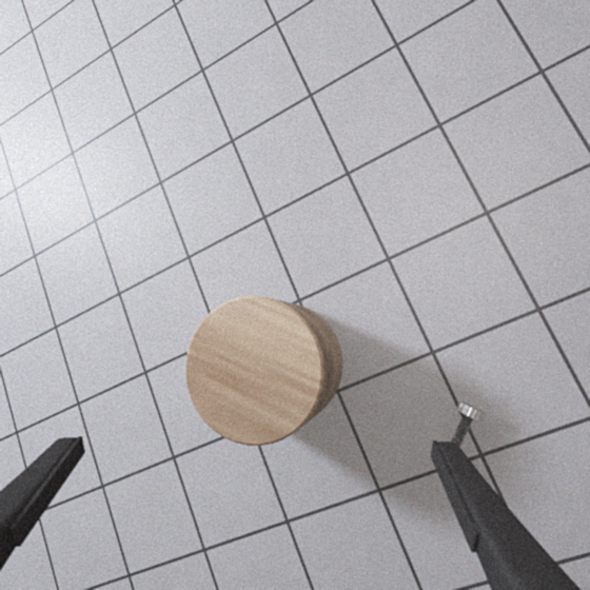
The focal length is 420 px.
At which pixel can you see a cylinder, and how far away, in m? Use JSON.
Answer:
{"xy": [261, 369], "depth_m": 0.144}

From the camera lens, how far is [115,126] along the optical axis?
21.9cm

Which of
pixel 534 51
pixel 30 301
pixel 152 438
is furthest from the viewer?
pixel 30 301

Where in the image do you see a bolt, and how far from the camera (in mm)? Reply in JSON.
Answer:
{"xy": [466, 420], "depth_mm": 155}

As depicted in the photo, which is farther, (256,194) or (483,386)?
(256,194)

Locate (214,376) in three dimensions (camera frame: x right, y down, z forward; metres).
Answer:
(-0.028, 0.029, 0.149)

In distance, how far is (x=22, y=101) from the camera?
0.781 ft

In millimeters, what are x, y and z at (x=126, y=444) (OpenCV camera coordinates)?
(-80, 71, 201)

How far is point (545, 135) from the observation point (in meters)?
0.162

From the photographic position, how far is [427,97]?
0.176 m

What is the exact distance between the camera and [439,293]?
16.7 cm

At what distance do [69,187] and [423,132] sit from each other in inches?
7.07

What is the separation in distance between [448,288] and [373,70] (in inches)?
3.92

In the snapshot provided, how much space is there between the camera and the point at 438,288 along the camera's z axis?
16.8cm

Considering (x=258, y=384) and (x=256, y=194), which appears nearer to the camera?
(x=258, y=384)

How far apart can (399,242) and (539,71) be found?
84 mm

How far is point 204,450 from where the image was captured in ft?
0.621

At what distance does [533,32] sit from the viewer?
0.545ft

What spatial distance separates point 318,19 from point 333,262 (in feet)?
0.368
